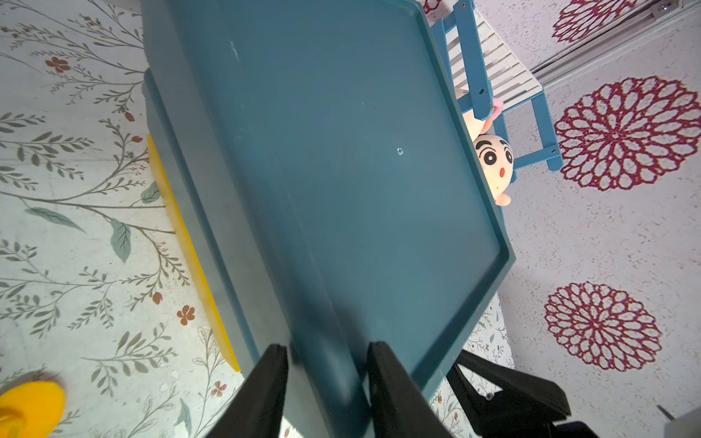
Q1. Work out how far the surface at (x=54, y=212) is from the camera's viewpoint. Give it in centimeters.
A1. approximately 21.1 cm

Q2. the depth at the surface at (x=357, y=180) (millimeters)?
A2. approximately 121 mm

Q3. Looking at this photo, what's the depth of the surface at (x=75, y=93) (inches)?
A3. approximately 9.3 in

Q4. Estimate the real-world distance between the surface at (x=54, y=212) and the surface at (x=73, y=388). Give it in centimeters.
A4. approximately 13.8 cm

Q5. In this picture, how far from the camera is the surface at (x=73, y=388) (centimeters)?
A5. approximately 19.6 cm

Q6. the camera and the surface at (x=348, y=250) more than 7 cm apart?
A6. yes

